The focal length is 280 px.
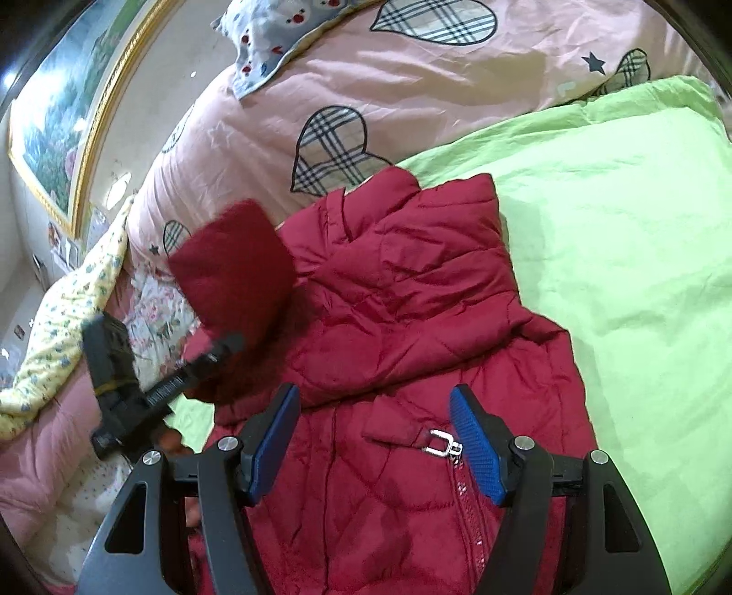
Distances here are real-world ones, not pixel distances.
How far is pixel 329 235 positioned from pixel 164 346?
593 millimetres

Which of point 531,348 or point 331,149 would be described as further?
point 331,149

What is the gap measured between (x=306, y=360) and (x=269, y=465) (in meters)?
0.217

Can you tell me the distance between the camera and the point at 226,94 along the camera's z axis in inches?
13.60

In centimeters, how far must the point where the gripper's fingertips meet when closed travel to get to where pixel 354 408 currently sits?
13.7

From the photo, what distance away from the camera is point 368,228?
1.232ft

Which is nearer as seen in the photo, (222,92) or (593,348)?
(593,348)

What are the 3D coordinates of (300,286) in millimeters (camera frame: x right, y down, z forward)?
(-87, -32, 340)

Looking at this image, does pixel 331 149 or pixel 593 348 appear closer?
pixel 593 348

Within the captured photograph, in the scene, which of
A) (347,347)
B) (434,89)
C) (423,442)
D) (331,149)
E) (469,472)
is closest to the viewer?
(469,472)

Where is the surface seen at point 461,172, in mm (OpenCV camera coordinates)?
(139, -214, 377)

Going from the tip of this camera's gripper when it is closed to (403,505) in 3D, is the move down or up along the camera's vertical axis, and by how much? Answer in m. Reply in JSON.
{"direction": "down", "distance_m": 0.104}

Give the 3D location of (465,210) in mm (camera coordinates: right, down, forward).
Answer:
(88, -96, 241)

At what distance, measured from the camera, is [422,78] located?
31.9cm

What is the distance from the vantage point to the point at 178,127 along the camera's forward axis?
41.8 cm

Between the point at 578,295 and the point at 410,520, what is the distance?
0.226m

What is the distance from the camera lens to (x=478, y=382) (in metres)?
0.199

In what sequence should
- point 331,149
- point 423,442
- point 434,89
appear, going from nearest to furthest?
point 423,442 → point 434,89 → point 331,149

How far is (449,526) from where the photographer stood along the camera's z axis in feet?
0.465

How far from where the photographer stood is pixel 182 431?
1.562 ft

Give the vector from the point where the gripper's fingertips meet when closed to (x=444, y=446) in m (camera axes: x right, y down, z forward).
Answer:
(0.053, 0.061, 0.056)

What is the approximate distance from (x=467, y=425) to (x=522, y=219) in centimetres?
27.2

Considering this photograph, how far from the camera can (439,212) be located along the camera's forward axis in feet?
0.815

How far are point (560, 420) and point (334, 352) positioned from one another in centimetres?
21.0

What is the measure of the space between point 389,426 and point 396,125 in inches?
16.82

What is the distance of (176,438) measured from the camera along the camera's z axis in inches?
7.74

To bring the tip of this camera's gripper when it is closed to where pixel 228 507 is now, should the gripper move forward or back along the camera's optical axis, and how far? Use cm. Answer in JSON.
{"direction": "back", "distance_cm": 8.0}
